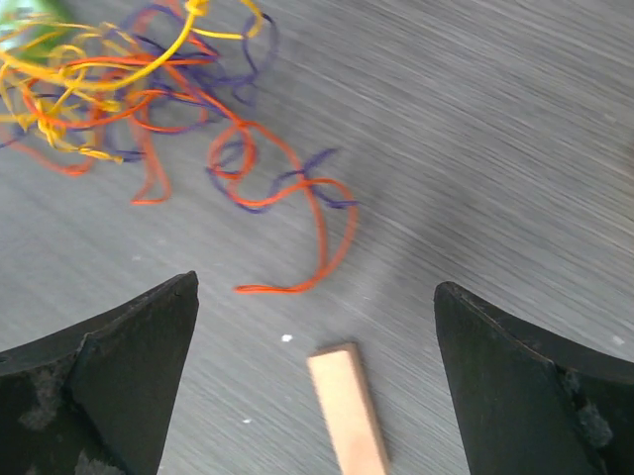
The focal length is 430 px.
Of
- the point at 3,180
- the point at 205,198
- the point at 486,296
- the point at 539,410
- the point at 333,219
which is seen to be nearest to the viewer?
the point at 539,410

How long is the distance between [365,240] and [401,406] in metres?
0.10

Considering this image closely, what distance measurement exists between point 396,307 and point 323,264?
0.05 metres

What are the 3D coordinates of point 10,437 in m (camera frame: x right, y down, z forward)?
(-0.045, 0.029, 0.062)

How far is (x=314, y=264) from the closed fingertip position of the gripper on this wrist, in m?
0.10

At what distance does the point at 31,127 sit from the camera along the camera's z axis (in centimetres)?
30.0

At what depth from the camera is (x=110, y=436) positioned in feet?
0.30

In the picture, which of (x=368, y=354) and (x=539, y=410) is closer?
(x=539, y=410)

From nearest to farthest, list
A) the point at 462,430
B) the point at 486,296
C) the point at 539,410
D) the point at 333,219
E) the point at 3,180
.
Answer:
the point at 539,410, the point at 462,430, the point at 486,296, the point at 333,219, the point at 3,180

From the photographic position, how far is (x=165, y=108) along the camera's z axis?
0.27 metres

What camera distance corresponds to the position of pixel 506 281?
0.22 meters

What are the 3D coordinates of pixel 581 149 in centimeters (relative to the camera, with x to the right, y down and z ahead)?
(12.8, -4.2, 20.4)

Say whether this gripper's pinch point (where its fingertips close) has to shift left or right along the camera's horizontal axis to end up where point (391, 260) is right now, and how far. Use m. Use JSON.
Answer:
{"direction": "right", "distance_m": 0.042}

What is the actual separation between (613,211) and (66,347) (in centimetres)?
22.8

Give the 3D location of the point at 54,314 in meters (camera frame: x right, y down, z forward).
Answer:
(-0.188, 0.055, 0.307)

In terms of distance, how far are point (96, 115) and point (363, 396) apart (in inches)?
9.47

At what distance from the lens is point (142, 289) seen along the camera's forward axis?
0.933ft

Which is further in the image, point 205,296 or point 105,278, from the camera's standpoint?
point 105,278

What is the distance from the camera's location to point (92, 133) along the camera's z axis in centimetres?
28.6

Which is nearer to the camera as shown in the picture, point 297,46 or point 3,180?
point 297,46

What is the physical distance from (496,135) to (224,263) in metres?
0.17

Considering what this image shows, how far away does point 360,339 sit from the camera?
0.24m

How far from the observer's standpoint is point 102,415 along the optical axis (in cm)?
8.7

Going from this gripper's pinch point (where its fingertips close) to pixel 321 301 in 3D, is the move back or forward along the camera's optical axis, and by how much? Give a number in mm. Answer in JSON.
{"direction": "forward", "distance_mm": 99}

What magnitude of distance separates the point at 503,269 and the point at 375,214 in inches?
2.84

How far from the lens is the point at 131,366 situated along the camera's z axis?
10.0 cm

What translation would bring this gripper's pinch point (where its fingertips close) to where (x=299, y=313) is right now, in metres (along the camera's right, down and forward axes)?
(-0.009, 0.027, 0.104)
